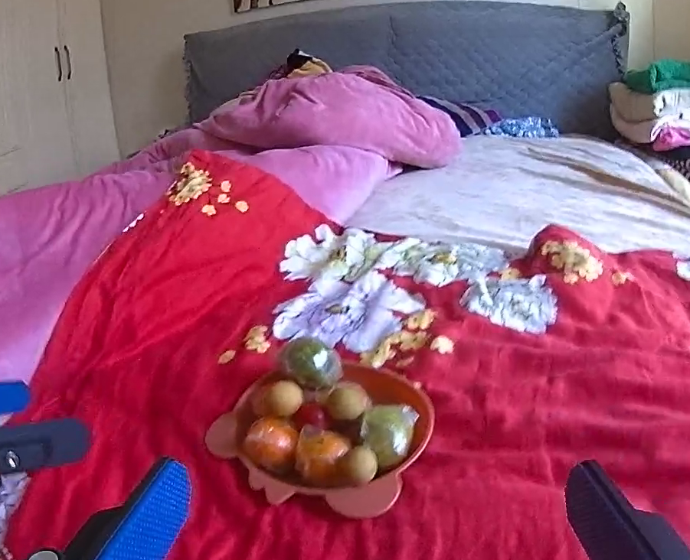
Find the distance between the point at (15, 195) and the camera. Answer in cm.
50.4 centimetres
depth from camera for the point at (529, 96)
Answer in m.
1.818 metres
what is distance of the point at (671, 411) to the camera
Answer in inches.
11.0 inches
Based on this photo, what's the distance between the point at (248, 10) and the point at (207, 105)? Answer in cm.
57.3 centimetres
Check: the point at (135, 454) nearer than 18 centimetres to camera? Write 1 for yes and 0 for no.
0
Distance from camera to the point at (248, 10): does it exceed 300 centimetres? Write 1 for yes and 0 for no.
0
